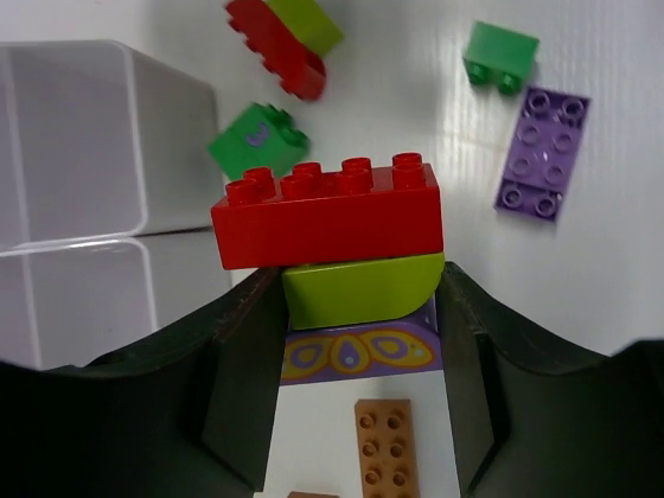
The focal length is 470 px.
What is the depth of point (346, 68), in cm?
26.8
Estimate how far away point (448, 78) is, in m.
0.254
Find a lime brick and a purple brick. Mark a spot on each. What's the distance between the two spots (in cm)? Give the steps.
Lime brick: at (291, 2), depth ~ 24.3 cm
Purple brick: at (547, 139), depth ~ 22.6 cm
Offset in the image plane ~ 14.8 cm
Depth offset = 24.3 - 22.6 = 1.7 cm
Total distance = sqrt(offset in the image plane**2 + depth offset**2) = sqrt(14.8**2 + 1.7**2) = 14.9 cm
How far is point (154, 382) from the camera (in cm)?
6.2
